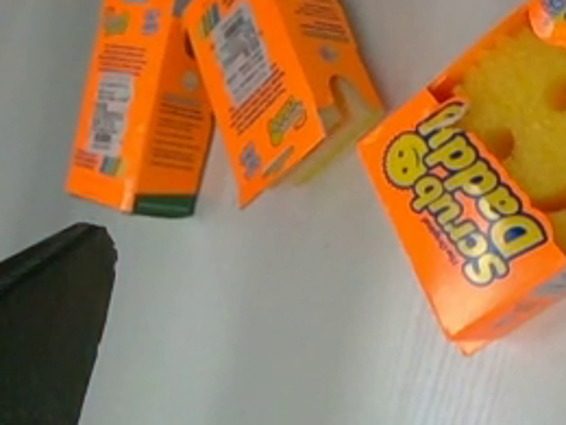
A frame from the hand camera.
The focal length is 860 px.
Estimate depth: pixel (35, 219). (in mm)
640 millimeters
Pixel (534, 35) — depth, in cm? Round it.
35 centimeters
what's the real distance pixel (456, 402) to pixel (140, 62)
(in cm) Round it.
26 centimeters
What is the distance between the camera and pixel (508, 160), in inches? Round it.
14 inches
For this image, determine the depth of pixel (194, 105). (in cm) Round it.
51 centimeters
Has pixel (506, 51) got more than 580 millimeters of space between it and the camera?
no
